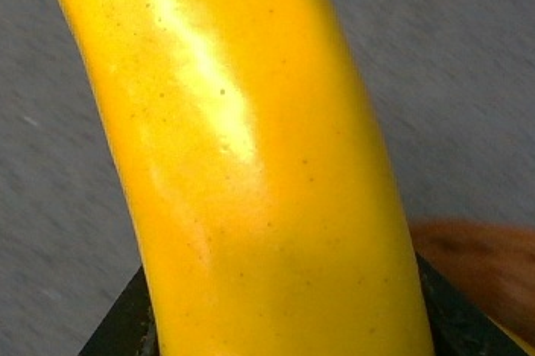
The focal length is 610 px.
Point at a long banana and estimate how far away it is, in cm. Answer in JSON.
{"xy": [245, 140], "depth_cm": 6.8}
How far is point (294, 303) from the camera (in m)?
0.066
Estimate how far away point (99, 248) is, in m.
0.294
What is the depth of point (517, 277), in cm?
20.8
